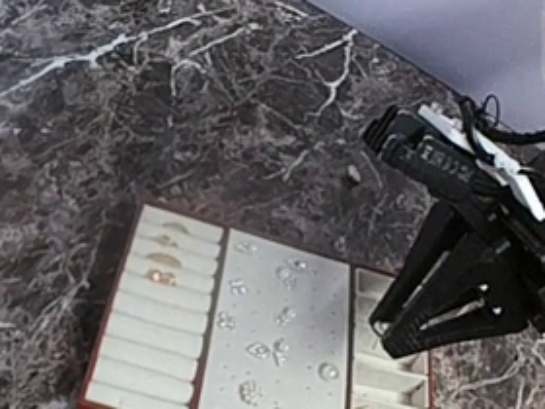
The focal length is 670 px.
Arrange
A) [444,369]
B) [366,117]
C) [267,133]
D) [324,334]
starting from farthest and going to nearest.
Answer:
[366,117], [267,133], [444,369], [324,334]

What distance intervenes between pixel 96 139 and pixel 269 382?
9.03 inches

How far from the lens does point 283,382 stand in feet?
1.24

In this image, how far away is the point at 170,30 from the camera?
24.18 inches

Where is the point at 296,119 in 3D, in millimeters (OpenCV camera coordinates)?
(22, -74, 583)

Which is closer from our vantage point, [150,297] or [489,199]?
[489,199]

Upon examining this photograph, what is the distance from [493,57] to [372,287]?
1.374 ft

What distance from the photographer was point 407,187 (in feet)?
1.88

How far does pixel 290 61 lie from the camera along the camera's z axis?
644 mm

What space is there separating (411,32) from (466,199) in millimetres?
513

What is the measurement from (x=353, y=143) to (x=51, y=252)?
291 mm

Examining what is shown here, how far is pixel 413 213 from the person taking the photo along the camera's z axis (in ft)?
1.82

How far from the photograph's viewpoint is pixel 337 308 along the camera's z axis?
430 millimetres

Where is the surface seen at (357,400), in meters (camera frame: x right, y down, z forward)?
(0.053, 0.117, 0.392)

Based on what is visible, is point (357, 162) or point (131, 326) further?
point (357, 162)

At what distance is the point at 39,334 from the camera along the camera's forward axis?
0.37 meters

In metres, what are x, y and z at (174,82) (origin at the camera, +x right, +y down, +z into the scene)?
(-0.083, -0.104, 0.561)

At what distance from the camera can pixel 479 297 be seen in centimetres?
35.3

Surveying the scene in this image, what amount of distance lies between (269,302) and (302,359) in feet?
0.14

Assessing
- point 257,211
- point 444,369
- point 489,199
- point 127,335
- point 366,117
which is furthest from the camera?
point 366,117

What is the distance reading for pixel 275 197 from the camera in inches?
20.06

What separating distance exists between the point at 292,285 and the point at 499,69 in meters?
0.46

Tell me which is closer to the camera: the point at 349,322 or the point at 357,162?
the point at 349,322
